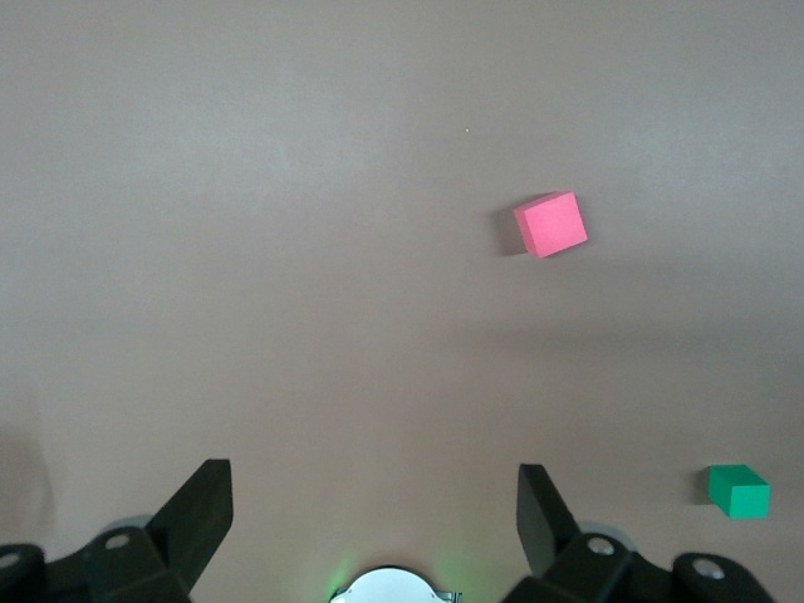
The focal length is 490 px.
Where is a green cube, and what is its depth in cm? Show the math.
Location: (738, 490)
Edges: (739, 465), (739, 518)
Apparent size = 518 - 465 = 53 px
Actual size ~ 7.0 cm
Distance = focal length * actual size / apparent size = 490 * 7.0 / 53 = 64.7 cm
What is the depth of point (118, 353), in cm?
67.6
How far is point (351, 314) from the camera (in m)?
0.65
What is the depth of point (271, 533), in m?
0.73
